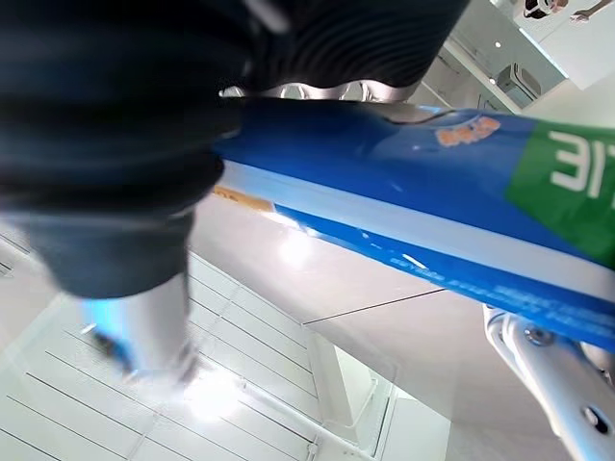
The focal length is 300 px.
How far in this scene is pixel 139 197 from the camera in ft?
0.201

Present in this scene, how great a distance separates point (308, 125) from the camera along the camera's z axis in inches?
3.44

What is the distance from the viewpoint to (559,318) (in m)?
0.067

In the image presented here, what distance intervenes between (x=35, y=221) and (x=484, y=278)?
98mm

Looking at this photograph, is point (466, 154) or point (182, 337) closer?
point (466, 154)

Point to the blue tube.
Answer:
[431, 212]

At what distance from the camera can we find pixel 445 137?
72mm

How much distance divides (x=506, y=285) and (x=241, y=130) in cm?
7.9

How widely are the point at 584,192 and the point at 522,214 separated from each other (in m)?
0.012

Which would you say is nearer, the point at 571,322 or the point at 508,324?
the point at 571,322

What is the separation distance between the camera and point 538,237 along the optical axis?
6.4 cm

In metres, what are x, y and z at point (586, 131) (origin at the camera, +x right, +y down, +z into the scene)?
(0.062, -0.022, 0.072)

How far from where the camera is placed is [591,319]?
0.063 metres

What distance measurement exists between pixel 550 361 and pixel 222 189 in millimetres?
112

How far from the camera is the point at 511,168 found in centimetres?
6.5

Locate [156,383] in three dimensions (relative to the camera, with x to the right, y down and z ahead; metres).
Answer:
(-0.059, 0.060, 0.115)

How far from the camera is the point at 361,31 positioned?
0.074 meters

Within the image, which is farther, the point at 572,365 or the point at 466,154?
the point at 572,365
